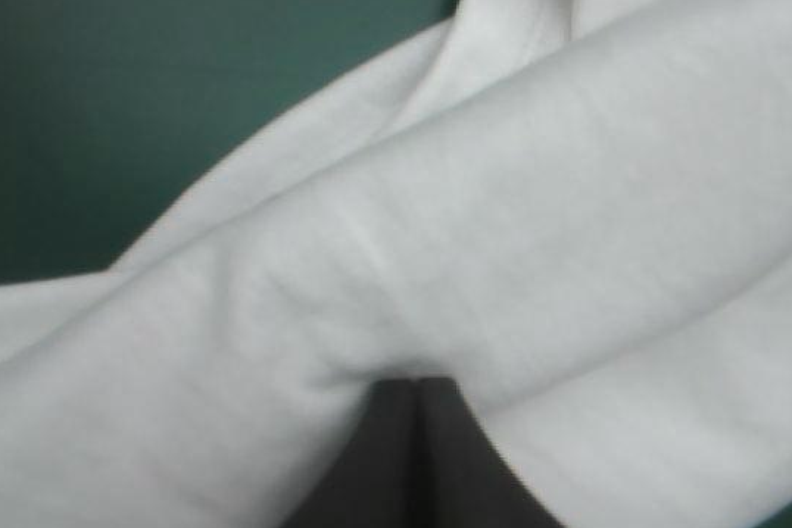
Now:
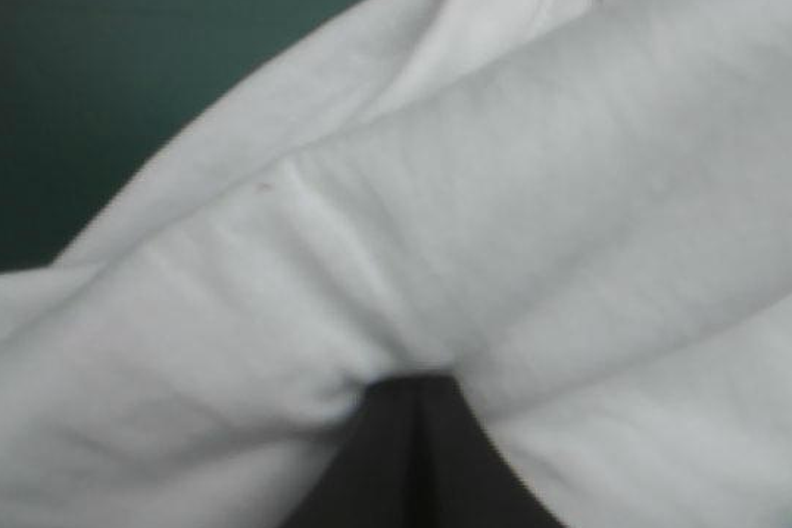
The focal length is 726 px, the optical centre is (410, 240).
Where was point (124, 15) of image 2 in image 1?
[159, 68]
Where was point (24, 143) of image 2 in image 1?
[71, 174]
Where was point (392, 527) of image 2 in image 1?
on the gripper
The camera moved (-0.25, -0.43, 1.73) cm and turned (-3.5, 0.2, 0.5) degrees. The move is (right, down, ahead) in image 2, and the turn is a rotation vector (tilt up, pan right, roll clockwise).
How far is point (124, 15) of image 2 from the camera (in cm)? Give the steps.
Match in image 1: (159, 68)
Lens distortion: small
Corrected for the turn = (159, 68) rotated by (3.5, -0.2, -0.5) degrees = (150, 22)
Shift in x = 150 - 124 = 26 px
Pixels from centre = 150 - 410 = -260 px
Depth = (focal length * move right - pixels from centre * move ahead) / shift = (726 * (-0.25) - (-260) * 1.73) / 26 = (-181.5 - (-449.8)) / 26 = 268.3 / 26 = 10.3 cm
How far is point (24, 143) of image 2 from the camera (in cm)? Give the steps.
Match in image 1: (71, 174)
Lens distortion: small
Corrected for the turn = (71, 174) rotated by (3.5, -0.2, -0.5) degrees = (65, 132)
Shift in x = 65 - 24 = 41 px
Pixels from centre = 65 - 410 = -345 px
Depth = (focal length * move right - pixels from centre * move ahead) / shift = (726 * (-0.25) - (-345) * 1.73) / 41 = (-181.5 - (-596.85)) / 41 = 415.35 / 41 = 10.1 cm
